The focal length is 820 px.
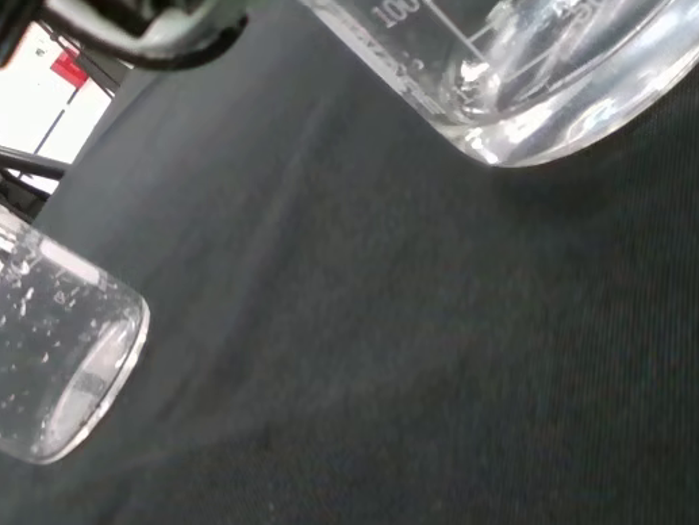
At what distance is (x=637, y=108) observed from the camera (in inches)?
4.80

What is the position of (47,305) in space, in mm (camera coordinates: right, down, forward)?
(-90, 13, 249)

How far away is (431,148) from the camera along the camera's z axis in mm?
180

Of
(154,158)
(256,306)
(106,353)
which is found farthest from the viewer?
(154,158)

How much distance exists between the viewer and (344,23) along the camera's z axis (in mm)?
127

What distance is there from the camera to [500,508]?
4.11 inches

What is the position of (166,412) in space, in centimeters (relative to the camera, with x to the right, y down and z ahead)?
(-4.6, 3.8, 21.0)

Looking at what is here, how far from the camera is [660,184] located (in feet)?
0.380

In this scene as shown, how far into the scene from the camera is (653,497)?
0.089 m

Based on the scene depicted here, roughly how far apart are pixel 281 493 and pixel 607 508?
69 millimetres

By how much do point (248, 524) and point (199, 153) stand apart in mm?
232

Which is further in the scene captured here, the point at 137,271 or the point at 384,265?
the point at 137,271

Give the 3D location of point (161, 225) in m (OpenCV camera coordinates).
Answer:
(-0.075, -0.015, 0.333)

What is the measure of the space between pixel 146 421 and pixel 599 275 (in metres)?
0.141

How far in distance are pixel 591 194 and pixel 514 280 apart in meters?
0.018

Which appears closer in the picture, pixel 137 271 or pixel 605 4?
pixel 605 4

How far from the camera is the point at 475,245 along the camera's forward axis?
0.143 m

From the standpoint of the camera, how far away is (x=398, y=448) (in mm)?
128

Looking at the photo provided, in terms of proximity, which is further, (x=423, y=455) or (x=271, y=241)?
(x=271, y=241)

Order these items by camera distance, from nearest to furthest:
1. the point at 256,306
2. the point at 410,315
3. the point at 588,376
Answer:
the point at 588,376
the point at 410,315
the point at 256,306

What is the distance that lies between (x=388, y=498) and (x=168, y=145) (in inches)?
12.91

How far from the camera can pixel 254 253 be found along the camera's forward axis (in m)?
0.229

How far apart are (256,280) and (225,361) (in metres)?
0.025
